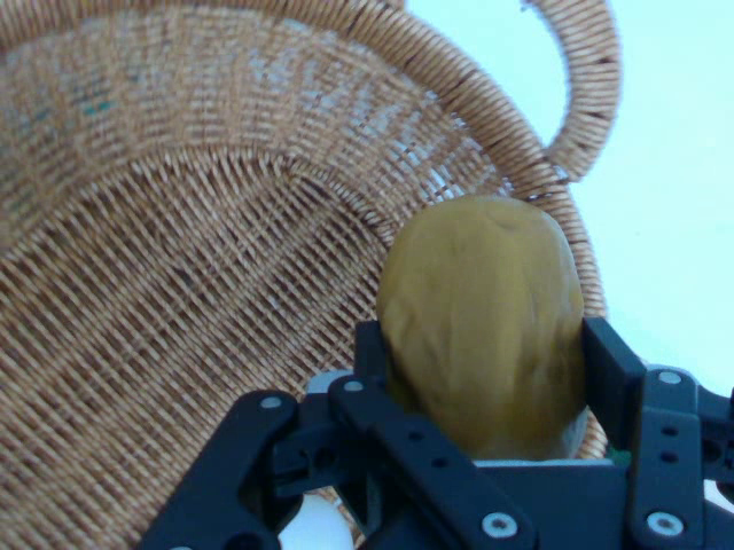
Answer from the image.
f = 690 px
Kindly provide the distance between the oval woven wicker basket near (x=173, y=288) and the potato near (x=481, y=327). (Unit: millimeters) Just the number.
165
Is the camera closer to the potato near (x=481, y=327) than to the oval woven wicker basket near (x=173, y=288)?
yes
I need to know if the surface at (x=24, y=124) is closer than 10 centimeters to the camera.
no
